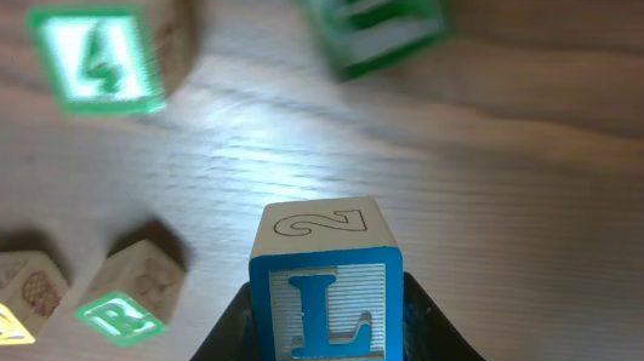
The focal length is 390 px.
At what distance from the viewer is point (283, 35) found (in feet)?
0.42

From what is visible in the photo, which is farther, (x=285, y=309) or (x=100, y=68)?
(x=100, y=68)

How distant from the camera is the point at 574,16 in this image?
121mm

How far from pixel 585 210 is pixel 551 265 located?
0.03m

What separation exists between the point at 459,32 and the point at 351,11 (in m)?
0.05

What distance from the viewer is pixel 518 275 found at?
18.9 centimetres

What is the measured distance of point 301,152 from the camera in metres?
0.15

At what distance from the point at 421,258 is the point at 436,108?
0.08 metres

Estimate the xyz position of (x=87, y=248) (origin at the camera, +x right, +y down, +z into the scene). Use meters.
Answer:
(-0.113, 0.033, 0.188)

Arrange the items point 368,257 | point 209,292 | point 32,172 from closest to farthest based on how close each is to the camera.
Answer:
point 368,257, point 32,172, point 209,292

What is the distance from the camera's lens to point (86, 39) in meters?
0.10

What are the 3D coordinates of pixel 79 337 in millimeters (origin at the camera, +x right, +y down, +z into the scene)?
(-143, 93, 232)

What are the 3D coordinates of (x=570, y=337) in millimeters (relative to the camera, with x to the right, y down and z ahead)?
(134, 85, 216)

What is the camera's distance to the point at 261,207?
17.0 cm

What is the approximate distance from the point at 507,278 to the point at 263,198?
4.82 inches

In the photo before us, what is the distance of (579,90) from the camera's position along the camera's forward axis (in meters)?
0.14

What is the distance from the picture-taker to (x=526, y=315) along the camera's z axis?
0.21 metres

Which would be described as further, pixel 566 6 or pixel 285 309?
pixel 566 6

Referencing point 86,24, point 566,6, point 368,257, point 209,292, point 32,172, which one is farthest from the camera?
point 209,292

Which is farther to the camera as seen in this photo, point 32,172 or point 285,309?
point 32,172

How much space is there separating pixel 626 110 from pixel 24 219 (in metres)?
0.25

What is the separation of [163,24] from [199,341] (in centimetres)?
18.5

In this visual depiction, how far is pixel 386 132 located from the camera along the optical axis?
14.7 centimetres
